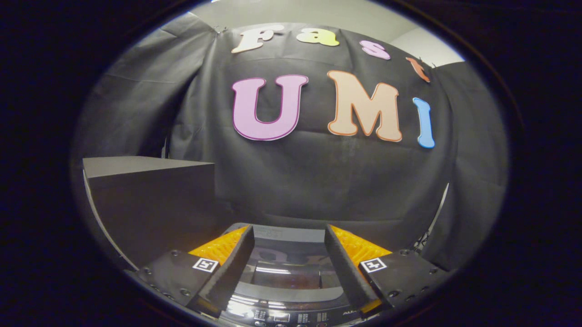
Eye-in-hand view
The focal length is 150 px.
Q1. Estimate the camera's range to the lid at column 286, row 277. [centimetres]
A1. 20.2

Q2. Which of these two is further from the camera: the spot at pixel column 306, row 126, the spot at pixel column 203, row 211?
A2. spot at pixel column 306, row 126

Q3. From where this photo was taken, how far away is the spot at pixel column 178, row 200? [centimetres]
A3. 19.0

